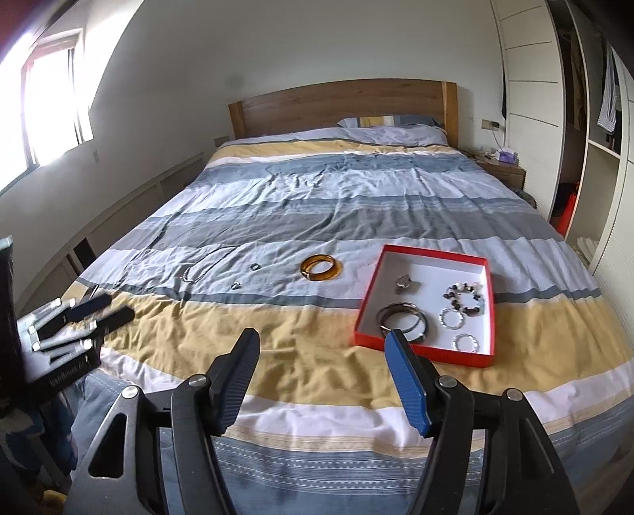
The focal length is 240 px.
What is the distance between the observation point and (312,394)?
28.8 centimetres

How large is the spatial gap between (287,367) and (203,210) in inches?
30.52

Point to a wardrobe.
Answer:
(594,119)

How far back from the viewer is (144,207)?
56.65 inches

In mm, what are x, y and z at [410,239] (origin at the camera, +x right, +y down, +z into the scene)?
(195, -69, 518)

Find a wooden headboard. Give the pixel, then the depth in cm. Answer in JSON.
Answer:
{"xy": [341, 103], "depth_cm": 154.5}

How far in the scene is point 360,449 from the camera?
0.206m

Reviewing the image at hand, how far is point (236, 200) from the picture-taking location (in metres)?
0.884

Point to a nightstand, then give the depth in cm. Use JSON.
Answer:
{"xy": [501, 168], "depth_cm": 130.3}

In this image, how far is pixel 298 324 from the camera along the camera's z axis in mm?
376

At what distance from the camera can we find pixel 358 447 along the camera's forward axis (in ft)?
0.683

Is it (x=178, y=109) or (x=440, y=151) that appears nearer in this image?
(x=440, y=151)

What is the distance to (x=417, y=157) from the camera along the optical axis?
1112 mm

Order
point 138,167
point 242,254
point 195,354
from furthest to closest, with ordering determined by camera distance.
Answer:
point 138,167 → point 242,254 → point 195,354

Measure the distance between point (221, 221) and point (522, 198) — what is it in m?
1.801

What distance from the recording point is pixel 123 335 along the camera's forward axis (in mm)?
392

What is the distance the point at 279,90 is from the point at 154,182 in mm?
1231

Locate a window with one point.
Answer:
(44, 103)

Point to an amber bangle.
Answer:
(320, 268)

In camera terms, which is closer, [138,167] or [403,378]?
[403,378]

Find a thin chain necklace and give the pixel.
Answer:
(206,266)

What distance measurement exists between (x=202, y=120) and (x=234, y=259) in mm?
2079

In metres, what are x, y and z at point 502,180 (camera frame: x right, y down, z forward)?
(1.308, -0.651, 1.338)
